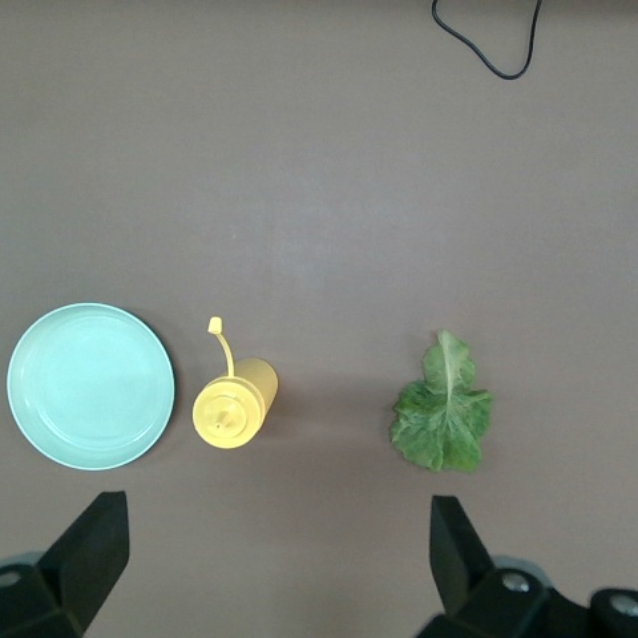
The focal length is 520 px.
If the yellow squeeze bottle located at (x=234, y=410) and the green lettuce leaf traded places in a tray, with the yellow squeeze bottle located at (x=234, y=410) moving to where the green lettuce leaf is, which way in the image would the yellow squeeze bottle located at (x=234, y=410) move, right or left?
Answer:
Right.
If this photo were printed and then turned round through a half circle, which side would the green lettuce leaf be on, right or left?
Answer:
Left.
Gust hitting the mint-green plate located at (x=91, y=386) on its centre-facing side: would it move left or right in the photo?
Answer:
Left.
